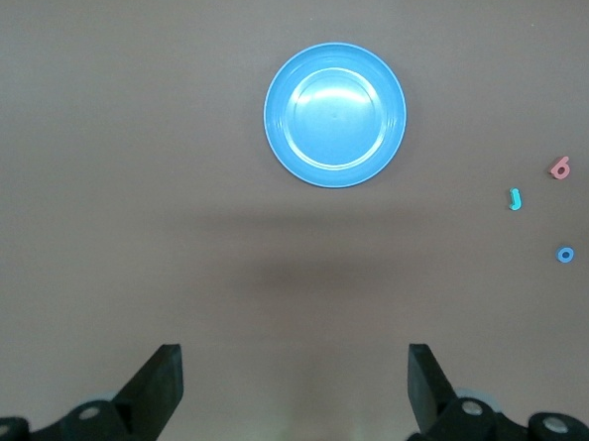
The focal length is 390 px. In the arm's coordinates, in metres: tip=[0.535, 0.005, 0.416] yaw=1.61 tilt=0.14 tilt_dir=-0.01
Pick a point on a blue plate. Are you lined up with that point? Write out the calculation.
Blue plate: pixel (336, 114)
Spot straight below the gripper: (315, 184)
Offset right in the image ≈ 0.033 m
Offset up in the image ≈ 0.102 m
Image right, in the arm's axes = (cos(yaw), sin(yaw)) = (cos(1.61), sin(1.61)) = (-0.039, 0.999)
Image up, in the arm's axes = (-sin(yaw), cos(yaw)) = (-0.999, -0.039)
Move = offset right × image right + offset up × image up = 0.033 × (-0.039, 0.999) + 0.102 × (-0.999, -0.039) = (-0.103, 0.029) m
Target = tip + move = (0.535, 0.005) + (-0.103, 0.029) = (0.432, 0.034) m
Length of the move = √((-0.103)² + 0.029²) = 0.107 m
Lined up (within 0.02 m)? 0.107 ≥ 0.02, so no
